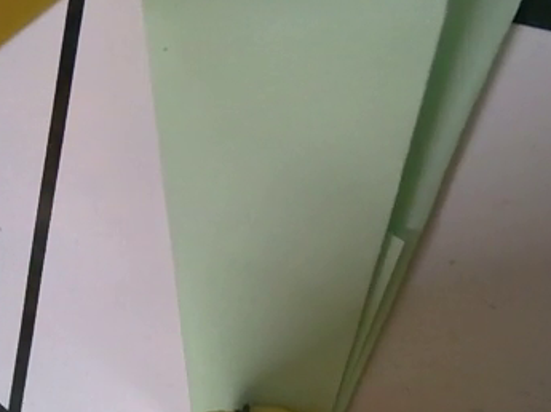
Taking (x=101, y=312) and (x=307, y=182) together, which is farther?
(x=101, y=312)

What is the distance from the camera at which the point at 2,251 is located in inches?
4.88

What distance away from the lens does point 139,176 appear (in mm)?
102

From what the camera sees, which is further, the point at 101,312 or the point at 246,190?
the point at 101,312

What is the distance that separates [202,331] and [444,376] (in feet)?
0.123

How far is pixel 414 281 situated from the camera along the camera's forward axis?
80 millimetres

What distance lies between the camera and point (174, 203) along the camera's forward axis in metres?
0.098

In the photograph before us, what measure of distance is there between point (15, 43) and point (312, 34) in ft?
0.208

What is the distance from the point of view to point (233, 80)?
87 mm

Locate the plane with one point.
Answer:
[296,112]

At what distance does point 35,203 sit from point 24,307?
22 millimetres

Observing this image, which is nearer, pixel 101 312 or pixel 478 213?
pixel 478 213

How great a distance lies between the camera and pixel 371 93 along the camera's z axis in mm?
77

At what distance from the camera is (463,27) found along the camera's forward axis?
0.072 m

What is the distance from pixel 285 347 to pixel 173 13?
0.051 meters

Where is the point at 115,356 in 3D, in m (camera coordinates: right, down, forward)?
(-0.028, 0.027, 0.110)

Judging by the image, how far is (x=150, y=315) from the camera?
104mm

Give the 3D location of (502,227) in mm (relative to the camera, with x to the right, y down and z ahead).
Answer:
(26, 2, 74)
